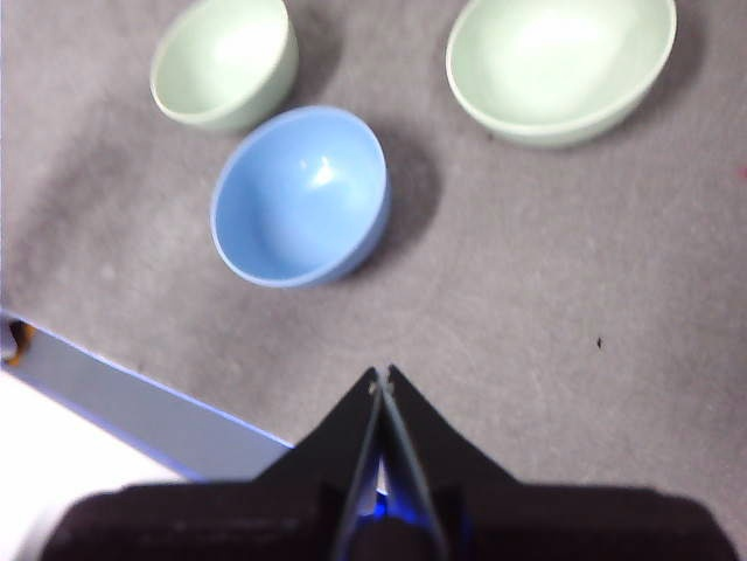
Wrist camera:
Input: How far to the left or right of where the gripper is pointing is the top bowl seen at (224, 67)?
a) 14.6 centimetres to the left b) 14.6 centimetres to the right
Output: a) 14.6 centimetres to the left
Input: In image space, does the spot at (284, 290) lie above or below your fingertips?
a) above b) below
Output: a) above
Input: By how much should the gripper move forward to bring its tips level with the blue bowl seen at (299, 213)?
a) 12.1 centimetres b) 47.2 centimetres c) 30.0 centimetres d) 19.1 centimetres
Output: c) 30.0 centimetres
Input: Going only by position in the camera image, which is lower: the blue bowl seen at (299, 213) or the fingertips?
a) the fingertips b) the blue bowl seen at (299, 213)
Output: a) the fingertips
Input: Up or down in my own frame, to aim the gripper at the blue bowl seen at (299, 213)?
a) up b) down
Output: b) down
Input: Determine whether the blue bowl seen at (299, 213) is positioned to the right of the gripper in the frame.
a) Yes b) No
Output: b) No
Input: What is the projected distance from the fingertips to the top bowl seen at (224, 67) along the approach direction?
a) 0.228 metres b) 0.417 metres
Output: b) 0.417 metres
